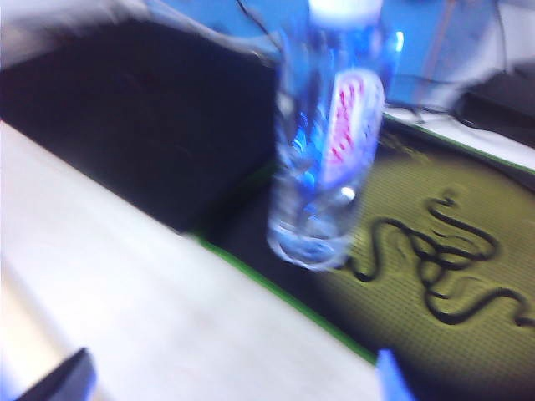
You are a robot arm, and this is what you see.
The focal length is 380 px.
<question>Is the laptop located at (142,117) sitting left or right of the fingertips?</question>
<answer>left</answer>
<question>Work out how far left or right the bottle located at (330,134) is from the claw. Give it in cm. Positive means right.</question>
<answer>3.6</answer>
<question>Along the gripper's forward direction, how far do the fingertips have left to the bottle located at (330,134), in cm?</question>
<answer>12.1</answer>
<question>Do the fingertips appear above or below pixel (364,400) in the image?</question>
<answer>above</answer>
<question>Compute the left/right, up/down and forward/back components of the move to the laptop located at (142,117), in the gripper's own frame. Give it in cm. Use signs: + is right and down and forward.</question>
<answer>(-12.2, 4.2, 28.8)</answer>
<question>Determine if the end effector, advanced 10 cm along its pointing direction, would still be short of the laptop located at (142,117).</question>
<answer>yes</answer>
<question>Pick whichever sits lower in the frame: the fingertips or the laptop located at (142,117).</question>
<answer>the fingertips</answer>
